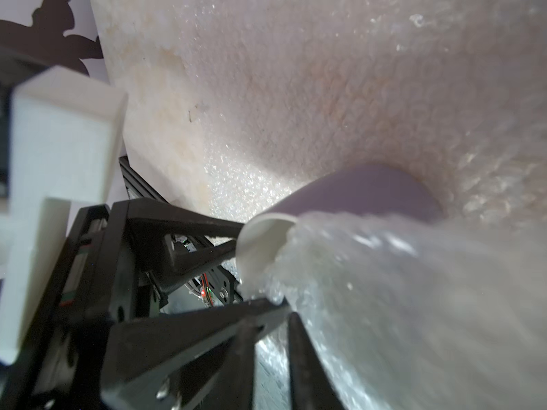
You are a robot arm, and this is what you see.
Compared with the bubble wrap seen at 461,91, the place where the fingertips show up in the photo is lower.
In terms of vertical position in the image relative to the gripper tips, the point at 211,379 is further down.
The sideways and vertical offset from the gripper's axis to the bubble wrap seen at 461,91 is 3.5 in to the right and 3.2 in up.
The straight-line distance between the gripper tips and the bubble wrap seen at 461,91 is 5.2 in.
